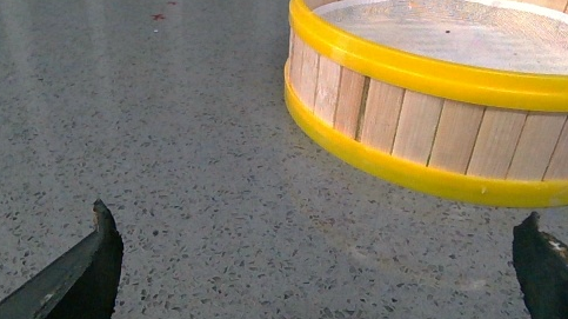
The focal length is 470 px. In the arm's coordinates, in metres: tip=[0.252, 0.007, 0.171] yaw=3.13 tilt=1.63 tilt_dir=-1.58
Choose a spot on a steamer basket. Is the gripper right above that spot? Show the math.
Steamer basket: at (440, 127)
Spot straight below the gripper: below the picture
Error right in the picture: about 0.068 m
Error up in the picture: about 0.110 m
Picture right, in the arm's axes = (cos(yaw), sin(yaw)) = (cos(3.13), sin(3.13)) = (-1.000, 0.012)
Picture up, in the arm's axes = (-sin(yaw), cos(yaw)) = (-0.012, -1.000)
Move = error right * picture right + error up * picture up = 0.068 * (-1.000, 0.012) + 0.110 * (-0.012, -1.000) = (-0.069, -0.109) m
Goal = tip + move = (0.252, 0.007) + (-0.069, -0.109) = (0.183, -0.102) m
Length of the move = sqrt((-0.069)^2 + (-0.109)^2) = 0.129 m
Lined up (within 0.02 m)? 0.129 >= 0.02, so no
